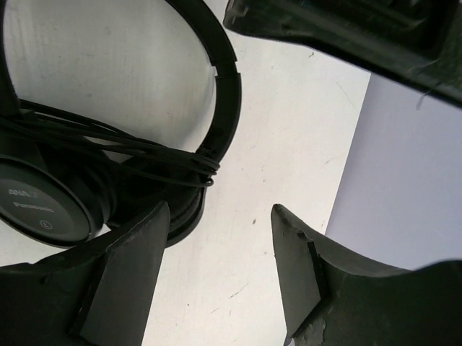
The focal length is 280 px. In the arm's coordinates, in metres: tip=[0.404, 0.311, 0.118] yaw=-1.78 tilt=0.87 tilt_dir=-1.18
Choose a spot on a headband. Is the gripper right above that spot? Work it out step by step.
Headband: pixel (225, 94)
Spot straight below the gripper: (174, 183)
Gap right in the picture ≈ 0.076 m
Gap up in the picture ≈ 0.042 m
Picture right, in the arm's axes = (cos(yaw), sin(yaw)) = (cos(-1.78), sin(-1.78)) = (-0.208, -0.978)
Picture up, in the arm's axes = (-sin(yaw), cos(yaw)) = (0.978, -0.208)
Move = gap right × picture right + gap up × picture up = 0.076 × (-0.208, -0.978) + 0.042 × (0.978, -0.208) = (0.025, -0.083) m
Goal = tip + move = (0.404, 0.311) + (0.025, -0.083) = (0.429, 0.228) m
Length of the move = √(0.025² + (-0.083)²) = 0.087 m
Lined up (within 0.02 m)? 0.087 ≥ 0.02, so no
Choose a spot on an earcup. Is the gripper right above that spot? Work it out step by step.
Earcup: pixel (43, 205)
Spot straight below the gripper: (174, 183)
Gap right in the picture ≈ -0.068 m
Gap up in the picture ≈ 0.006 m, after correcting for the viewing angle (in raw pixels, the point is below the landing spot)
Picture right, in the arm's axes = (cos(yaw), sin(yaw)) = (cos(-1.78), sin(-1.78)) = (-0.208, -0.978)
Picture up, in the arm's axes = (-sin(yaw), cos(yaw)) = (0.978, -0.208)
Move = gap right × picture right + gap up × picture up = -0.068 × (-0.208, -0.978) + 0.006 × (0.978, -0.208) = (0.020, 0.065) m
Goal = tip + move = (0.404, 0.311) + (0.020, 0.065) = (0.424, 0.376) m
Length of the move = √(0.020² + 0.065²) = 0.068 m
Lined up (within 0.02 m)? 0.068 ≥ 0.02, so no
